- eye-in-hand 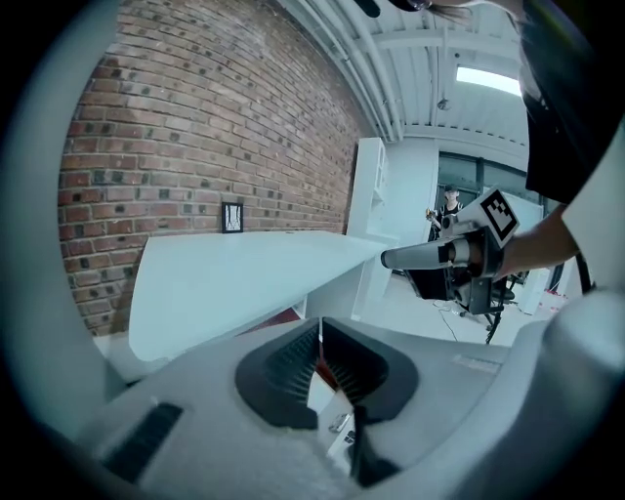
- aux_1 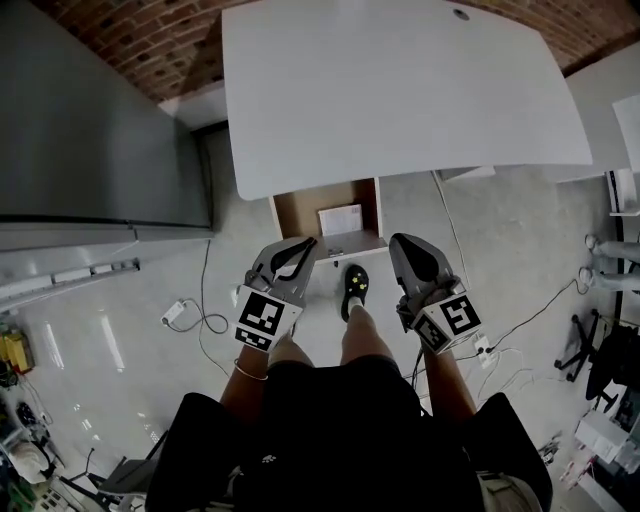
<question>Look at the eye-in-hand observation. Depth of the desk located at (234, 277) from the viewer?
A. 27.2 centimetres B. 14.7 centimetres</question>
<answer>A</answer>
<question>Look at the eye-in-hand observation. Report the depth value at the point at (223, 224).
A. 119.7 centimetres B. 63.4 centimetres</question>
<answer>B</answer>
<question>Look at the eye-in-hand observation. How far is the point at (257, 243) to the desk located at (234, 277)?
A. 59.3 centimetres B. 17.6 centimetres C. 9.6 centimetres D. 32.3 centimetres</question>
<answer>D</answer>
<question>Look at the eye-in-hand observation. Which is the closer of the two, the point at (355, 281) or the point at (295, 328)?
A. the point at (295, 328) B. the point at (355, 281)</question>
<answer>A</answer>
